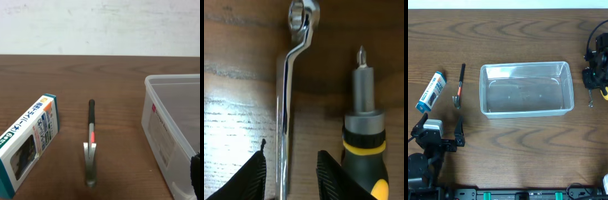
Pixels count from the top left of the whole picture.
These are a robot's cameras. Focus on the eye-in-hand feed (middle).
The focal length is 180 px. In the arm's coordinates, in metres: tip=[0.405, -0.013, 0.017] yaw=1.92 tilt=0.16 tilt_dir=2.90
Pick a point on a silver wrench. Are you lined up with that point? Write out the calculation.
Silver wrench: at (286, 89)
Where the gripper would land: (286, 137)
Gap right in the image ≈ 0.000 m
Gap up in the image ≈ 0.034 m
Image right, in the arm's axes = (cos(yaw), sin(yaw)) = (cos(1.92), sin(1.92)) = (-0.342, 0.940)
Image up, in the arm's axes = (-sin(yaw), cos(yaw)) = (-0.940, -0.342)
Move = gap right * image right + gap up * image up = 0.000 * (-0.342, 0.940) + 0.034 * (-0.940, -0.342) = (-0.032, -0.012) m
New position = tip + move = (0.405, -0.013) + (-0.032, -0.012) = (0.373, -0.025) m
Distance to move = sqrt((-0.032)^2 + (-0.012)^2) = 0.034 m
Lined up (within 0.02 m)? 0.034 >= 0.02, so no
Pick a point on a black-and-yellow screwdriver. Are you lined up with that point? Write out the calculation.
Black-and-yellow screwdriver: at (365, 128)
Where the gripper would land: (286, 137)
Gap right in the image ≈ 0.042 m
Gap up in the image ≈ 0.017 m
Image right, in the arm's axes = (cos(yaw), sin(yaw)) = (cos(1.92), sin(1.92)) = (-0.342, 0.940)
Image up, in the arm's axes = (-sin(yaw), cos(yaw)) = (-0.940, -0.342)
Move = gap right * image right + gap up * image up = 0.042 * (-0.342, 0.940) + 0.017 * (-0.940, -0.342) = (-0.030, 0.034) m
New position = tip + move = (0.405, -0.013) + (-0.030, 0.034) = (0.375, 0.021) m
Distance to move = sqrt((-0.030)^2 + 0.034^2) = 0.045 m
Lined up (within 0.02 m)? 0.045 >= 0.02, so no
